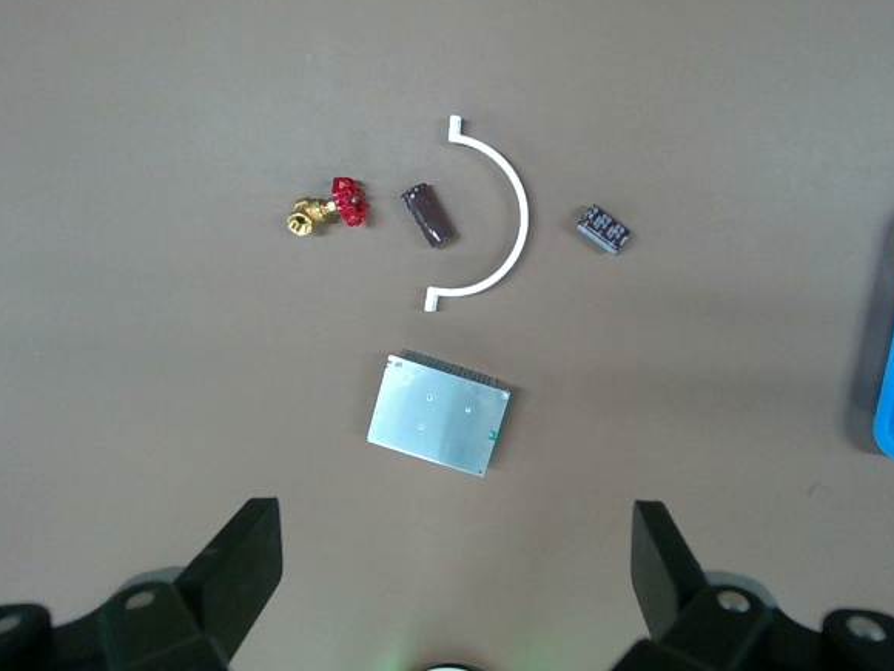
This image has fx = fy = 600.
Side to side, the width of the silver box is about 0.130 meters.
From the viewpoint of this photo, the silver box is 0.620 meters away.
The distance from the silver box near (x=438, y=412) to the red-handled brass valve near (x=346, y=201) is 0.233 meters.
